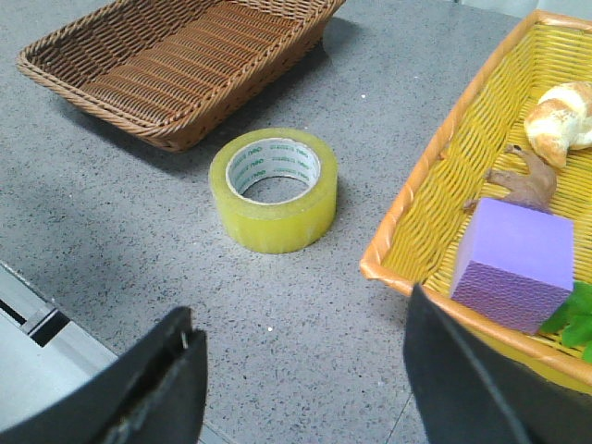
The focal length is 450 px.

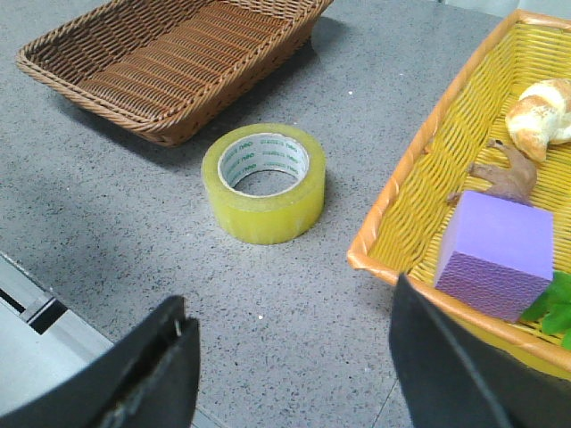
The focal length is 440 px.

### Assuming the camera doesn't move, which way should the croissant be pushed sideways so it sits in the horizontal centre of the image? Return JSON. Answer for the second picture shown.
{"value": "left"}

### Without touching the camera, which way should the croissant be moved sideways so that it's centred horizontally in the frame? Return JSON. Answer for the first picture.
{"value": "left"}

